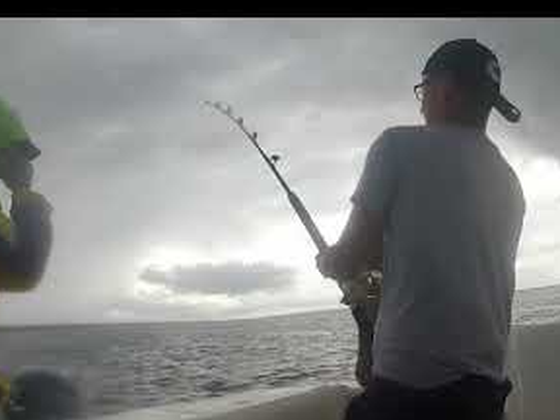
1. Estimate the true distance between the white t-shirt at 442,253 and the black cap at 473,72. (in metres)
I'd say 0.56 m.
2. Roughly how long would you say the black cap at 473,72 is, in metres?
About 0.28 m.
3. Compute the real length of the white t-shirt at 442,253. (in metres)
Around 0.64 m, longest side.
